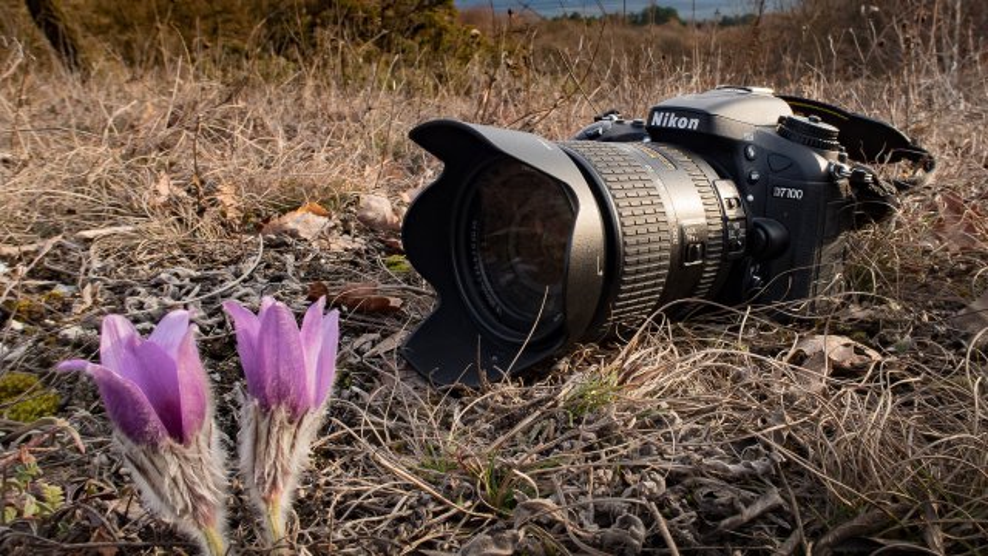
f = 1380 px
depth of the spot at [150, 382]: 39.9 cm
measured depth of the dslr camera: 56.2 cm
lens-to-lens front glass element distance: 59.8 cm
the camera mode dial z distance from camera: 61.9 cm
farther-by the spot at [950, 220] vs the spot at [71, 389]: 16.3 cm
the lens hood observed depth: 61.9 cm
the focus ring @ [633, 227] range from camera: 55.8 cm
